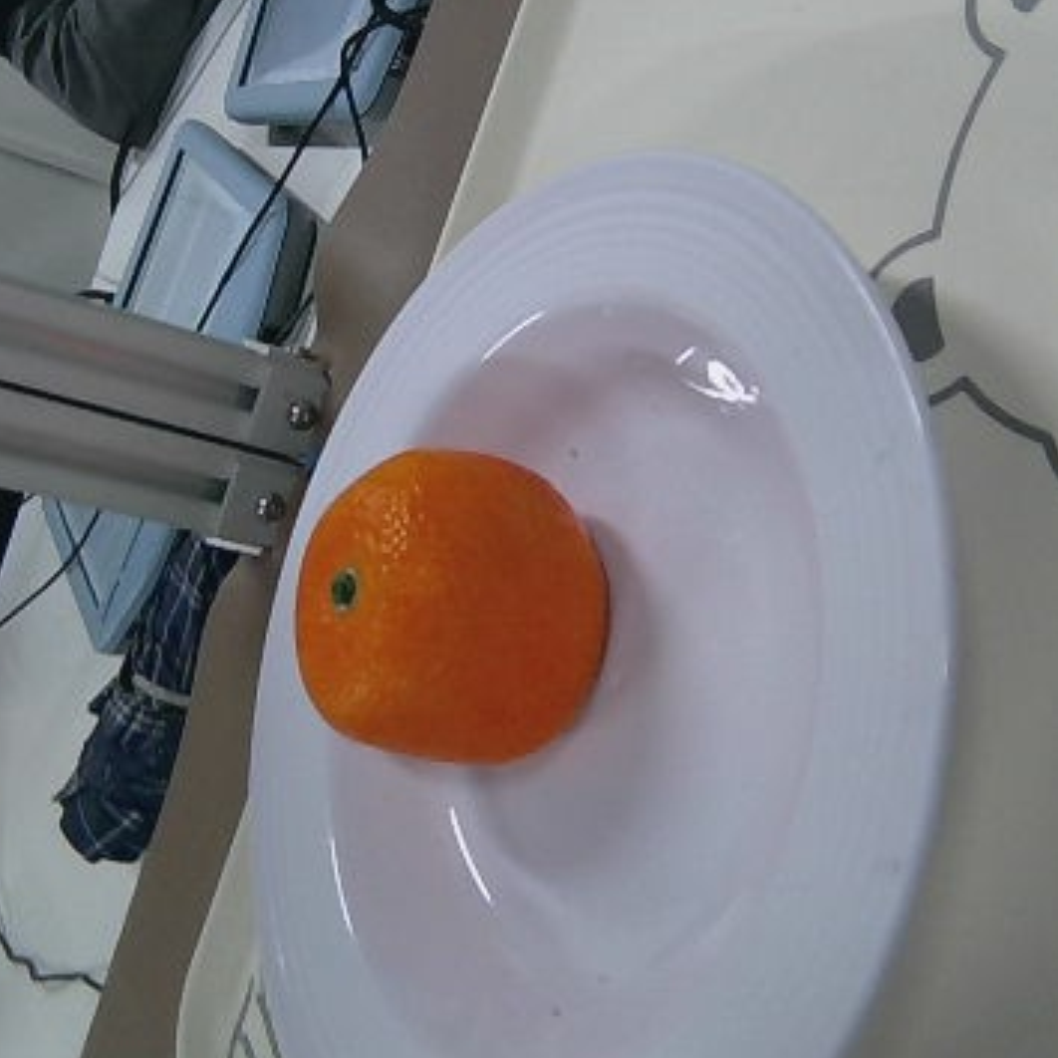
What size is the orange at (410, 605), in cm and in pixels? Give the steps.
Actual size ≈ 7.0 cm
Edge pixels: (297, 605), (608, 605)
Size in pixels = 608 - 297 = 311 px
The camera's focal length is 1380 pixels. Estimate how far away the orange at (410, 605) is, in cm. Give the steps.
Distance = focal length * actual size / size in pixels = 1380 * 7.0 / 311 = 31.1 cm
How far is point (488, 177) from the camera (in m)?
0.397
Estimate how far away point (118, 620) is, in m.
0.788
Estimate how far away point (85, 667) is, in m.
0.900
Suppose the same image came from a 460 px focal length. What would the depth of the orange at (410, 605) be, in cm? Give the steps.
Distance = focal length * actual size / size in pixels = 460 * 7.0 / 311 = 10.4 cm
